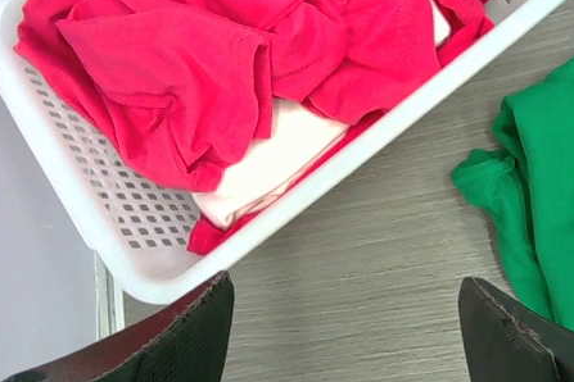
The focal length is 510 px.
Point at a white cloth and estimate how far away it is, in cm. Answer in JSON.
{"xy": [274, 162], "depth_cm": 34.2}
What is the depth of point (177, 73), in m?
0.316
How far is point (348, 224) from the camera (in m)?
0.384
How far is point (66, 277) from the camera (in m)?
0.441
